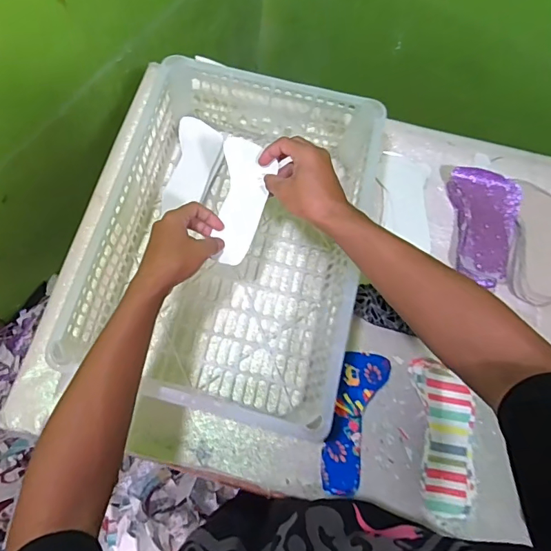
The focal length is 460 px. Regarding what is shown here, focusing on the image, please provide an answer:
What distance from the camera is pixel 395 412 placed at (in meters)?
0.650

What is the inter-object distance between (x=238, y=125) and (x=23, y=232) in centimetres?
57.6

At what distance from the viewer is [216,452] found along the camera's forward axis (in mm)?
605

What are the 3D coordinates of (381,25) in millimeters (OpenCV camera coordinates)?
(265, -629, 1126)

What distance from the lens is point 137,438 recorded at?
609mm

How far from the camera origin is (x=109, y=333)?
414 millimetres

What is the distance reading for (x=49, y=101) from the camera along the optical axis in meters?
0.791

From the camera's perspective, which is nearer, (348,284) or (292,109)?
(348,284)

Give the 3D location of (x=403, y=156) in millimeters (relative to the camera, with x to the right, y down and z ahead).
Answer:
(207, -196, 757)

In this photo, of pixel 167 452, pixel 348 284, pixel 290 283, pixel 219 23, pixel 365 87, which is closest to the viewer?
pixel 348 284

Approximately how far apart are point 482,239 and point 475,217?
0.034 metres

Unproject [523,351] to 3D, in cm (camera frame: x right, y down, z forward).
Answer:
(19.2, 5.8, 38.8)

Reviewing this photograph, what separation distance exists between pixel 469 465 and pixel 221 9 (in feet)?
3.536

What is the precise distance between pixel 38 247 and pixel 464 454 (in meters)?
0.938

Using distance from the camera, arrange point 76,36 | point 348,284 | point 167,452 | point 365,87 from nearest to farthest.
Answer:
1. point 348,284
2. point 167,452
3. point 76,36
4. point 365,87

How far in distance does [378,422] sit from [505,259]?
0.294 metres

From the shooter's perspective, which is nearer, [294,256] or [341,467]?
[341,467]

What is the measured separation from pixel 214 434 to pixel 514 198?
1.778 ft

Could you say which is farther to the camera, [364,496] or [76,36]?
[76,36]

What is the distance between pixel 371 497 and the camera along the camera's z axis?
615 millimetres

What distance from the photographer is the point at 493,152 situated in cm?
77.5

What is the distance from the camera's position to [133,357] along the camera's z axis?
41.9 centimetres

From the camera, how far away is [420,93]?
4.151ft
